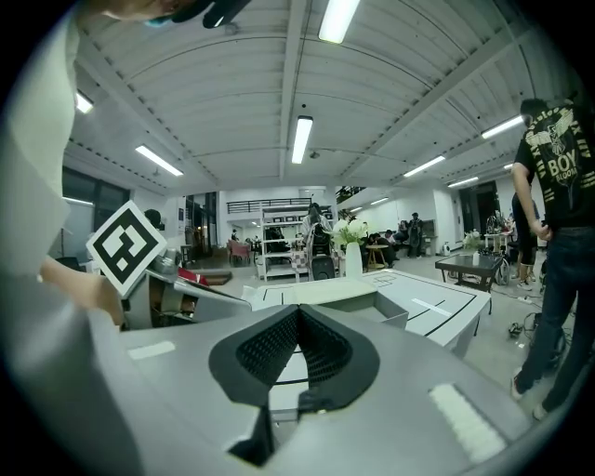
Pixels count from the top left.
**Question:** How far from the camera would you say the surface at 207,319 is? Tell me briefly.
**Answer:** Around 0.12 m.

**Question:** How far from the camera would you say the surface at 191,236 is? Tell me briefly.
**Answer:** Around 4.46 m.

**Question:** How far from the camera would you say the surface at 384,153 is? Tell me briefly.
**Answer:** Around 2.56 m.

**Question:** How far from the camera would you say the surface at 415,184 is? Tell me briefly.
**Answer:** Around 3.50 m.

